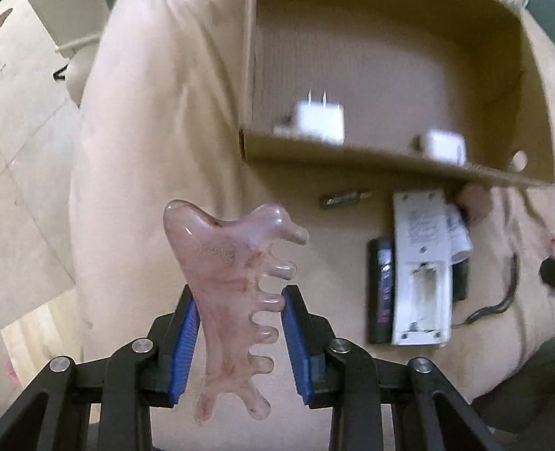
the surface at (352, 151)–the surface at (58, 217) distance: 81.8 cm
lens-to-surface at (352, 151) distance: 14.8 cm
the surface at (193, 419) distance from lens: 16.4 cm
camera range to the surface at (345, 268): 20.6 cm
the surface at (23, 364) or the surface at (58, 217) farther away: the surface at (58, 217)
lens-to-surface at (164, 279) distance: 18.7 cm
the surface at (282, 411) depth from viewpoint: 17.4 cm
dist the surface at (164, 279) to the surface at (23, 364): 64.9 cm
